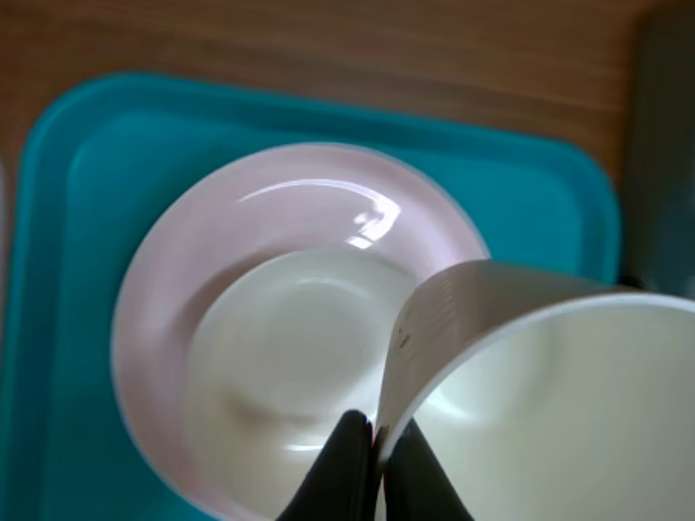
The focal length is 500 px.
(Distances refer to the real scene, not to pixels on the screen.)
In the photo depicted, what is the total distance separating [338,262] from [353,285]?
0.014 m

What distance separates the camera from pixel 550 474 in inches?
5.23

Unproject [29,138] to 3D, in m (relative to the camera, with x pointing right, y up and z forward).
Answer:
(-0.133, 0.052, 0.217)

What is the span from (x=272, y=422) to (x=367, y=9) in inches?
8.61

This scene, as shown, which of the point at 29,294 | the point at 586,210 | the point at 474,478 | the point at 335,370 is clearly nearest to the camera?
the point at 474,478

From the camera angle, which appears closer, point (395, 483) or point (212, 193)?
point (395, 483)

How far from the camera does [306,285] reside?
0.251 meters

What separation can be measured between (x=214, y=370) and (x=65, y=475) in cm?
8.2

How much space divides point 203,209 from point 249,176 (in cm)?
2.5

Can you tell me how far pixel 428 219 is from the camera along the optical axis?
0.812 feet

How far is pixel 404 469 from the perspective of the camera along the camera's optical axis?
2.71 inches

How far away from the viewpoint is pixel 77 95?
22.0cm

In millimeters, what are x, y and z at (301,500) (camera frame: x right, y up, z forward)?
(-6, -30, 62)

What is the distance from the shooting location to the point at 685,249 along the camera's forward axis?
0.822 ft

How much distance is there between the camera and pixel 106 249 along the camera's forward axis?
0.780 feet

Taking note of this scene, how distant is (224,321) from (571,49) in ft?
0.826

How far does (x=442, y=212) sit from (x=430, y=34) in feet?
0.340

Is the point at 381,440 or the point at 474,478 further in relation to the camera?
the point at 474,478

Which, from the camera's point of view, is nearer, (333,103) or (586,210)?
(333,103)

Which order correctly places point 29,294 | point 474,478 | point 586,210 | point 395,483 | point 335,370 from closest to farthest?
point 395,483 < point 474,478 < point 29,294 < point 335,370 < point 586,210

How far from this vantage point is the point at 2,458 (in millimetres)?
220

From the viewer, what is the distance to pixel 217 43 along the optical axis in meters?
0.248

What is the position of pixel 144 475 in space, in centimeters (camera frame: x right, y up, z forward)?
(-9.6, -10.3, 24.4)
